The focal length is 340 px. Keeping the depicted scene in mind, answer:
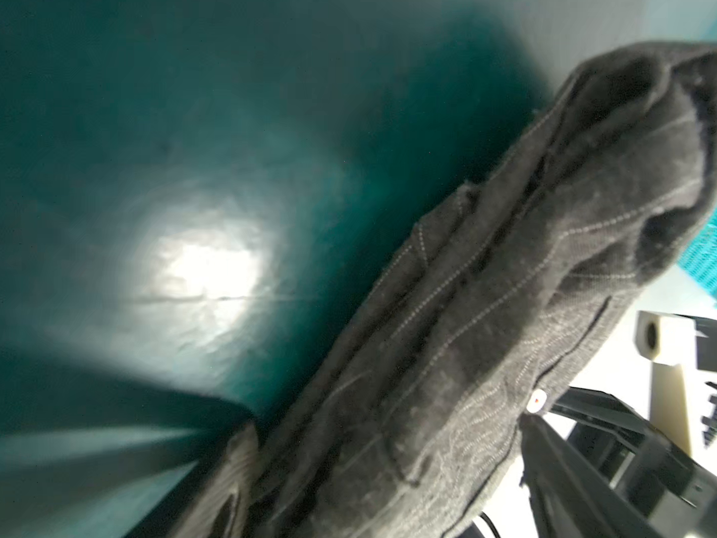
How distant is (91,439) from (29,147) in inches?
1.99

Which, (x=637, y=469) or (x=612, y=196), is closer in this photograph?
(x=612, y=196)

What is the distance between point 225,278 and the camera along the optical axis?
6.2cm

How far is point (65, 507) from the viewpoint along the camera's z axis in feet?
0.24

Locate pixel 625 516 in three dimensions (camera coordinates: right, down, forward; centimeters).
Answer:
(5.2, 4.5, 6.3)

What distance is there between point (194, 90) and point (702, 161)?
0.275 feet

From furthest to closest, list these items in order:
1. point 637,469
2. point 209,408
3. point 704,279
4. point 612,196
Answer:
point 704,279 > point 637,469 > point 209,408 > point 612,196

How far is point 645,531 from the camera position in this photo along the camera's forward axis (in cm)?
6.0

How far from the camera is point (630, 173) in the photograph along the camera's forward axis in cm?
5.6

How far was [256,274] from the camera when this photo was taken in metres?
0.07

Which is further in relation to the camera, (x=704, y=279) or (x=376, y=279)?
(x=704, y=279)

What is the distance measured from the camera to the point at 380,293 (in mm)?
85

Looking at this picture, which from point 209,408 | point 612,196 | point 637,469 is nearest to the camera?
point 612,196

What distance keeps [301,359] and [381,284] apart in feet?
0.09

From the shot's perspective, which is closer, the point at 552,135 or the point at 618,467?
the point at 552,135

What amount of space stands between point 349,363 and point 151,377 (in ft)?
0.14

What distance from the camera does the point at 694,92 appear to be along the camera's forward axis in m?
0.06

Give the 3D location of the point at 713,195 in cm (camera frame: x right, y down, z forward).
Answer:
(7.0, -1.4, 6.0)

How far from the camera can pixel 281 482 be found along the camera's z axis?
97mm

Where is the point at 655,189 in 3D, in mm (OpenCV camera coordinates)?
(53, -13, 55)

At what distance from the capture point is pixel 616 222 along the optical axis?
0.196ft

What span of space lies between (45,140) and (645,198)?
88 millimetres

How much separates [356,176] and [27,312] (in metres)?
0.05
